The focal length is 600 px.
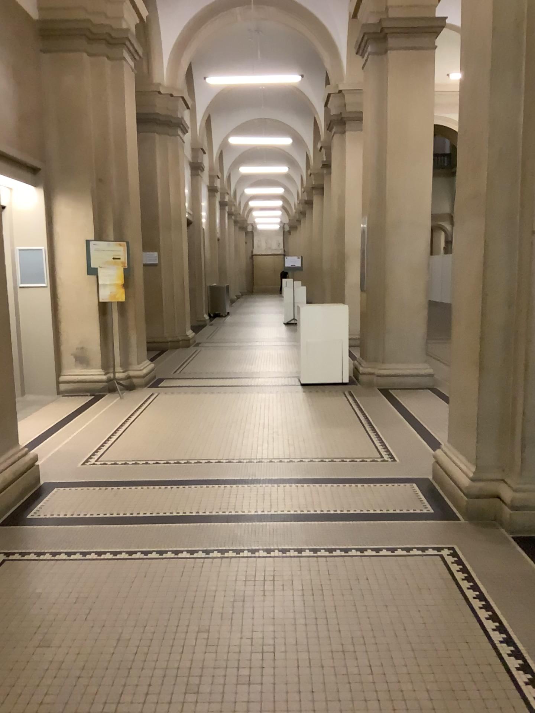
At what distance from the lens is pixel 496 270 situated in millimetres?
3311

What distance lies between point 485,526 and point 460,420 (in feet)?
2.35

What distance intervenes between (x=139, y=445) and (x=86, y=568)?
78.7 inches

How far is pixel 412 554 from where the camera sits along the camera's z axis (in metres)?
3.03

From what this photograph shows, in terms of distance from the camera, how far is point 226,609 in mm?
2561

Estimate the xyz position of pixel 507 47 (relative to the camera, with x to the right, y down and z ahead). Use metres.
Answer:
(1.28, -1.64, 3.19)

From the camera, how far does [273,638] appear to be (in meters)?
2.36

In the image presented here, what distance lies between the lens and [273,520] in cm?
347

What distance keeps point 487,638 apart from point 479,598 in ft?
0.91

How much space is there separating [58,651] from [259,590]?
0.87 m

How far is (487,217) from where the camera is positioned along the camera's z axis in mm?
3330

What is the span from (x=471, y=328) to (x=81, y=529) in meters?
2.52

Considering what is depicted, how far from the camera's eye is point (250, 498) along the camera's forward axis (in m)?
3.81

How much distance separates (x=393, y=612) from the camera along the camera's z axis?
252 centimetres

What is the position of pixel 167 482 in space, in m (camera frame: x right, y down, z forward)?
(-0.70, 0.88, 4.10)

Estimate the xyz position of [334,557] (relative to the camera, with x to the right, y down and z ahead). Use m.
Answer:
(0.33, 1.03, 3.03)

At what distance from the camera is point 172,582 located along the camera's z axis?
9.15ft

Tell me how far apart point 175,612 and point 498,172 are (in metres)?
2.76
